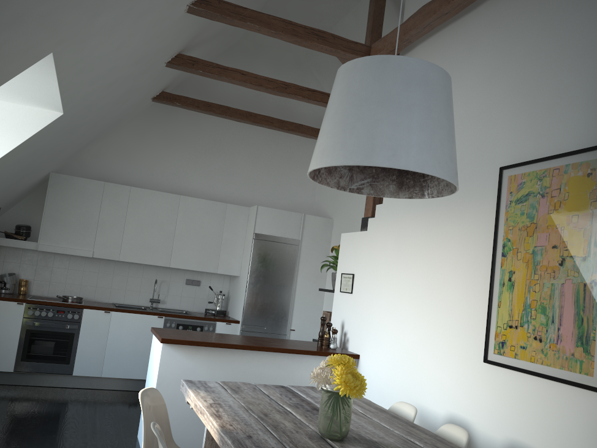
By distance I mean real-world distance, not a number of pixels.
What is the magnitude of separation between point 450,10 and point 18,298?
5.14m

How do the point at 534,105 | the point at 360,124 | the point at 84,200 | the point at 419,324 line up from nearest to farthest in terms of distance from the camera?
the point at 360,124 → the point at 534,105 → the point at 419,324 → the point at 84,200

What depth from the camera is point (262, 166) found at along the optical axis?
25.2 feet

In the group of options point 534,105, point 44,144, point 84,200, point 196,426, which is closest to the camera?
point 534,105

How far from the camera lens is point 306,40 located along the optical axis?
4622 millimetres

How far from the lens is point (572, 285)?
270 cm

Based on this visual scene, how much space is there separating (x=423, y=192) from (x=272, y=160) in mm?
5136

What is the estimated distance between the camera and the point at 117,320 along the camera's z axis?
616cm

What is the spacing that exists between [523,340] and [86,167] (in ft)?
18.6

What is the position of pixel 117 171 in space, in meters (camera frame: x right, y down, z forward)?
(-2.31, -0.68, 6.98)

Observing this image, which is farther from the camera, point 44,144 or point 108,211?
point 108,211

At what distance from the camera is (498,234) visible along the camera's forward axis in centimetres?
325

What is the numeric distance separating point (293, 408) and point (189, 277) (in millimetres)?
4555

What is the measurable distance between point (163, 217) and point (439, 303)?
4.01 meters

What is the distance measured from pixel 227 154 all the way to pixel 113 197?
172 cm

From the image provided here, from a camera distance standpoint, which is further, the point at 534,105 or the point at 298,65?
the point at 298,65

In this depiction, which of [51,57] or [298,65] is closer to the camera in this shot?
[51,57]

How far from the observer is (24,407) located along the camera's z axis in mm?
5018

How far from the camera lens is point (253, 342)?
15.0 ft

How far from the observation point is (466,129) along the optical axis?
376 centimetres

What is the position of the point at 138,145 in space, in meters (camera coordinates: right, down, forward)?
(-2.08, -1.02, 7.09)

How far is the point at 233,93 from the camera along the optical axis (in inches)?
299

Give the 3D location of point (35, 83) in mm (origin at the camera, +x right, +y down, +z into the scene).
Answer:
(-1811, -972, 3760)
